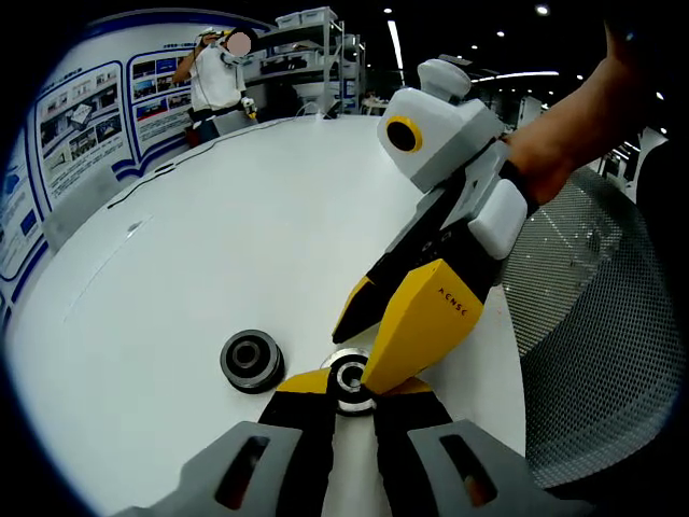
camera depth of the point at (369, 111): 3710 mm
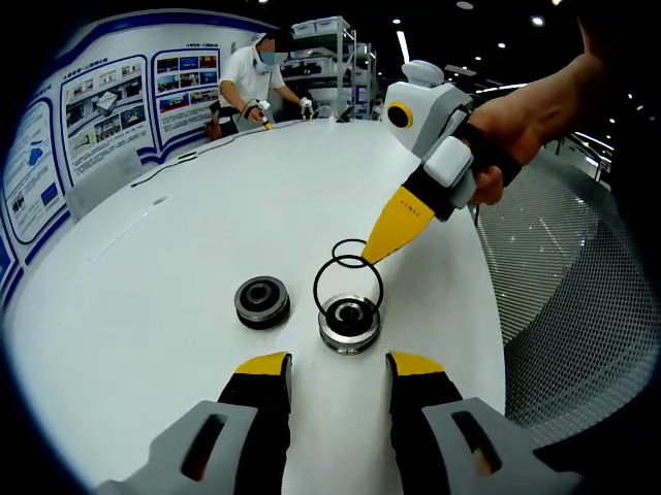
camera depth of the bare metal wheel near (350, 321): 138 mm
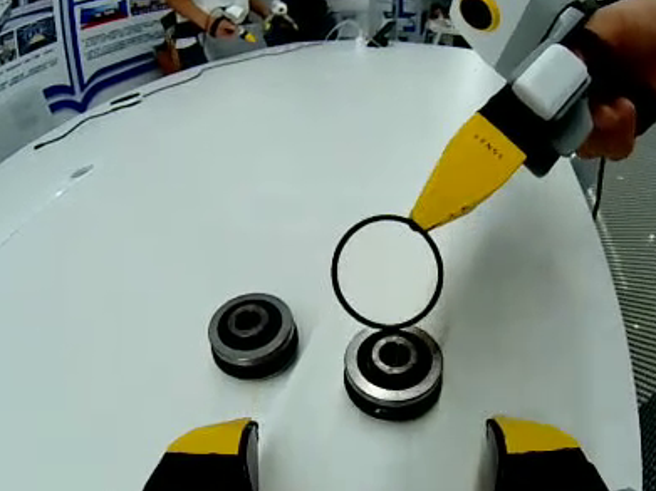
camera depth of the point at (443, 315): 181 mm
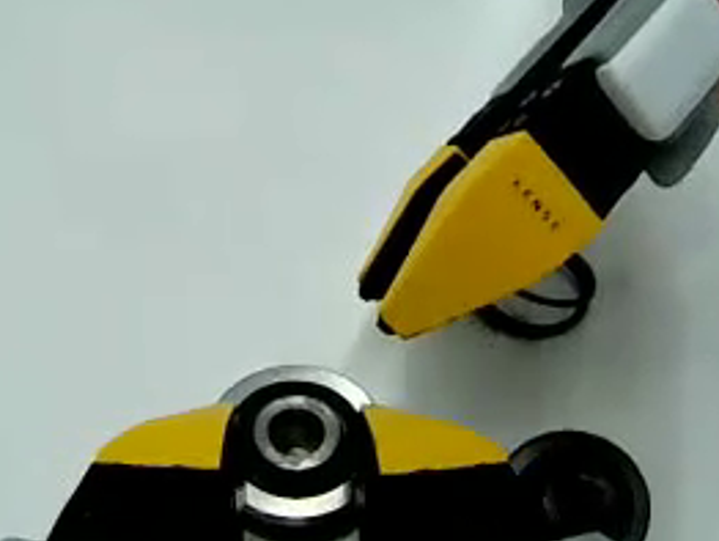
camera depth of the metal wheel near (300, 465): 125 mm
